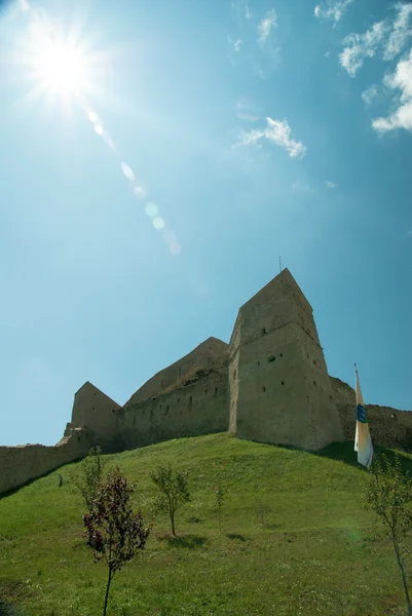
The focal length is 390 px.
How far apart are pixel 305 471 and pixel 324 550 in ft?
34.6

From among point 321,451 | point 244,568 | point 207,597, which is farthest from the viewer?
point 321,451

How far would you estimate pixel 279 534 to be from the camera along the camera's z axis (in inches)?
679

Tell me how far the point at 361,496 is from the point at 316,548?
7243 mm

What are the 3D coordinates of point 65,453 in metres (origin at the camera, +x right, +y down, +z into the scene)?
(-14.26, 14.73, 39.97)

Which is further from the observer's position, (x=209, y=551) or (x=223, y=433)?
(x=223, y=433)

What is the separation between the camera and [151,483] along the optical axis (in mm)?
26391

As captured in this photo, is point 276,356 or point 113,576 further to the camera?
point 276,356

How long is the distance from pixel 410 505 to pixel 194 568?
38.8 feet

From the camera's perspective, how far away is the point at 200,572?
13.5 meters

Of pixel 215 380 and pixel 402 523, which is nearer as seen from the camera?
pixel 402 523

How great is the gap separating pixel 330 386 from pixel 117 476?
30.1m

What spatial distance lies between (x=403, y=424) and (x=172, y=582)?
3879 cm

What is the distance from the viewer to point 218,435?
120ft

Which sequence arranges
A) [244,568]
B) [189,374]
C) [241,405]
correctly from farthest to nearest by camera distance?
[189,374] → [241,405] → [244,568]

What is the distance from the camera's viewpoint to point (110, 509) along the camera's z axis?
10.8m

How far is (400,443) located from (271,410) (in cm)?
1785

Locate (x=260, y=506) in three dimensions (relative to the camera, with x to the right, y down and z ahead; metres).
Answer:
(2.90, 10.57, 20.97)

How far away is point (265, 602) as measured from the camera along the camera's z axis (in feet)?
37.2

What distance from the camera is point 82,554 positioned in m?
16.4

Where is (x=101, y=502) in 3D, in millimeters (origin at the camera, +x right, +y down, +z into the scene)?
(-2917, 5419, 10977)

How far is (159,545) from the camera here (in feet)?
54.6

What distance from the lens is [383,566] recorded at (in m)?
13.7
